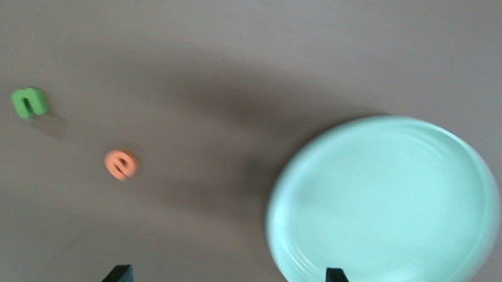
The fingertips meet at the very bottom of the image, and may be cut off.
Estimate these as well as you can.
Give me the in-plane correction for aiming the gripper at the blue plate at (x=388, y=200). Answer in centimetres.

13.8 centimetres right, 0.1 centimetres up

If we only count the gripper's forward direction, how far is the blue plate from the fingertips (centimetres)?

14.1 centimetres

